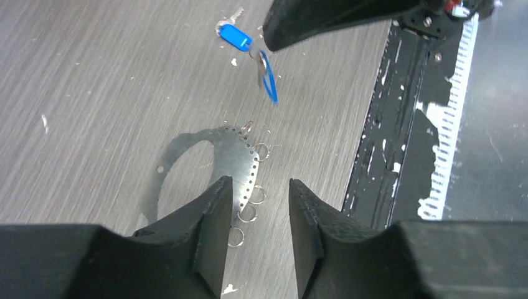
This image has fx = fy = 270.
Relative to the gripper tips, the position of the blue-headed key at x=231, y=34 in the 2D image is higher.
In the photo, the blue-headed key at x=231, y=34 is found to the left of the gripper.
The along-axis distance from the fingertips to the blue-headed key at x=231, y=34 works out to 10.5 inches.
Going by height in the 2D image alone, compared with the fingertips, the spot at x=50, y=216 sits lower.
